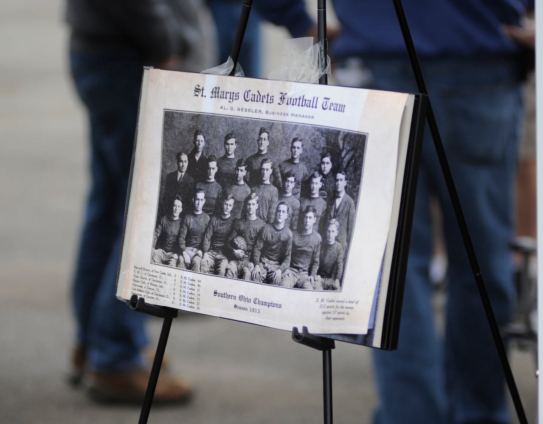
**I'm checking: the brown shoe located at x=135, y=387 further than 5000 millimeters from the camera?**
no

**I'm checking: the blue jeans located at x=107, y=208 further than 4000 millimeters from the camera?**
no

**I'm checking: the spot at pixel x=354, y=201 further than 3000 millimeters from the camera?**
no

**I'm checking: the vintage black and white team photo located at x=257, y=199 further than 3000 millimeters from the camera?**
no

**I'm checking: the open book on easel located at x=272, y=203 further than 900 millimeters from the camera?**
yes

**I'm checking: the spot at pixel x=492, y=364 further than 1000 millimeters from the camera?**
yes

